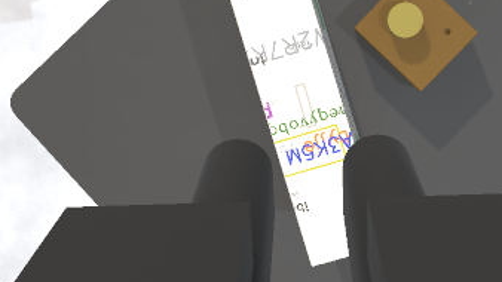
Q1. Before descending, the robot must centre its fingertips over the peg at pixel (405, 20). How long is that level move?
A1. roughly 5.9 cm

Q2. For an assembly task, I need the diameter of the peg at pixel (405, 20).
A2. roughly 2.2 cm

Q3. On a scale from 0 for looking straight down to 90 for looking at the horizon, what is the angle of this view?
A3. roughly 11°

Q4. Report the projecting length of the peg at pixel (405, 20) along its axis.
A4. roughly 1.4 cm

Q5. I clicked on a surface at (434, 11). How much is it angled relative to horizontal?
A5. roughly 0°

